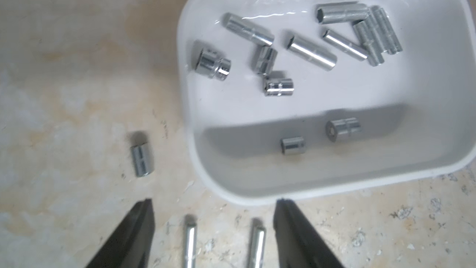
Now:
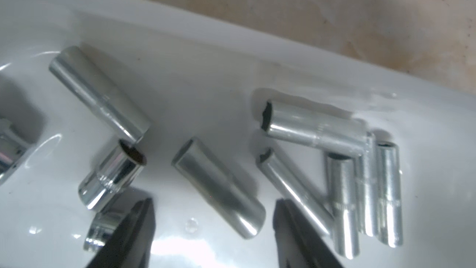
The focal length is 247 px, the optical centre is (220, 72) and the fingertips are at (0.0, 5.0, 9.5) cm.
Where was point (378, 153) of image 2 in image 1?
[374, 13]
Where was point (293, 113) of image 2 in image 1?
[331, 9]
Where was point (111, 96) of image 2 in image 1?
[255, 28]
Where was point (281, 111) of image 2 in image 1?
[326, 9]
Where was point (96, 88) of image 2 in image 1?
[248, 26]
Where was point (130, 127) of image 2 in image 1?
[267, 38]
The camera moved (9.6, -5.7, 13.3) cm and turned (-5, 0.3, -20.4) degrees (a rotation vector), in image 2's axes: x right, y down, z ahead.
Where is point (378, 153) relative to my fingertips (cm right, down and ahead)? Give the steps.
Match in image 1: (374, 13)
Lens distortion: small, but non-square pixels can throw off triangulation
Estimated depth ≈ 12.3 cm
Right of the camera ≈ 7.9 cm
Down from the camera ≈ 3.8 cm
From the fingertips = (right, down, depth) − fingertips = (7.9, 3.8, 12.3) − (0.0, 5.0, 9.5) = (7.9, -1.2, 2.8) cm
Is that point where the fingertips would close? no
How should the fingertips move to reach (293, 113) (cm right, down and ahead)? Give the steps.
Match in image 1: (331, 9)
Lens distortion: small, but non-square pixels can throw off triangulation
Estimated depth ≈ 11.3 cm
Right of the camera = (x − centre x) × depth / focal length = (293 − 220) × 11.3 / 247 = 3.3 cm
Down from the camera = (y − centre y) × depth / focal length = (113 − 72) × 11.3 / 247 = 1.9 cm
From the fingertips = (right, down, depth) − fingertips = (3.3, 1.9, 11.3) − (0.0, 5.0, 9.5) = (3.3, -3.1, 1.8) cm
Is that point where the fingertips would close? no
